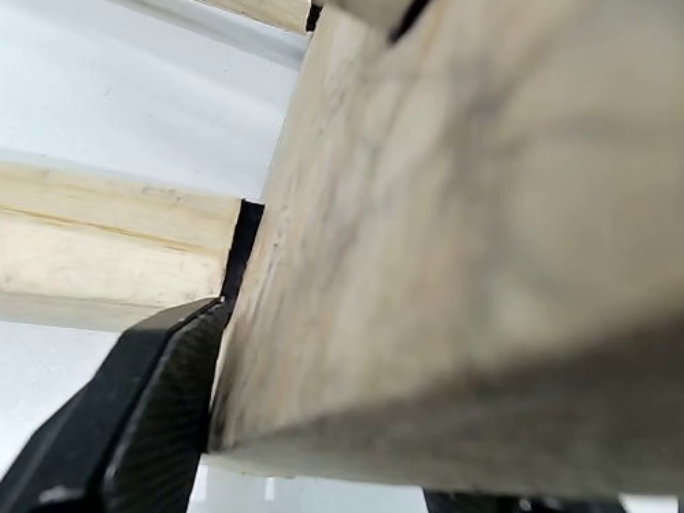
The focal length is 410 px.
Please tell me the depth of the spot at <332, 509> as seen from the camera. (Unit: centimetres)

Around 12.1 cm

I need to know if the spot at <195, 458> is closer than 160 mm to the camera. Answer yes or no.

Yes

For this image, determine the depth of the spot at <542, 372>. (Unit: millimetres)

Around 31 mm

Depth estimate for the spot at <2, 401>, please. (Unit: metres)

Around 0.104 m

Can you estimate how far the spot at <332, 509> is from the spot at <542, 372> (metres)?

Around 0.114 m

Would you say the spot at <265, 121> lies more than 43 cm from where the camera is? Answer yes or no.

No

